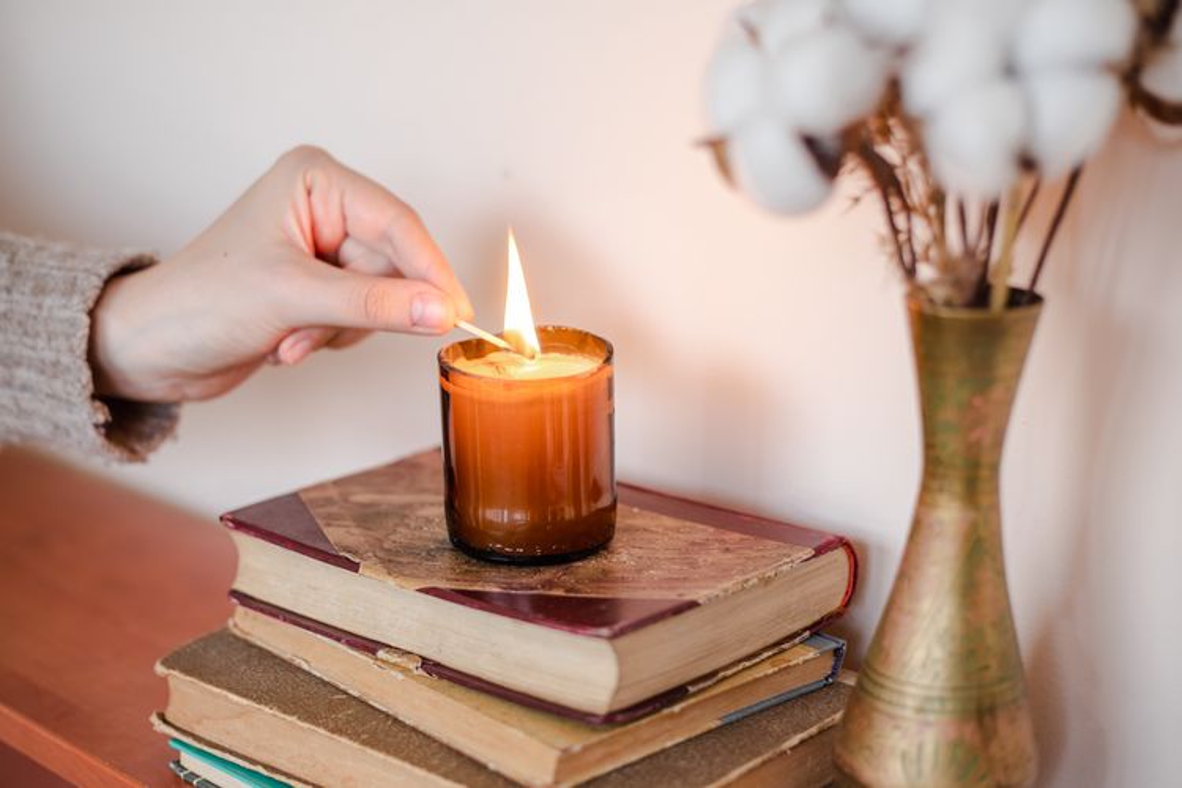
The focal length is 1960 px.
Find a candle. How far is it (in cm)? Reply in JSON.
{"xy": [528, 442], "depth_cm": 72.8}
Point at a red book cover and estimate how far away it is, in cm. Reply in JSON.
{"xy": [549, 598], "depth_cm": 70.2}
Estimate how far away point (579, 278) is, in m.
0.874
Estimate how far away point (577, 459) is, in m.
0.736
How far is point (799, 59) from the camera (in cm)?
57.7
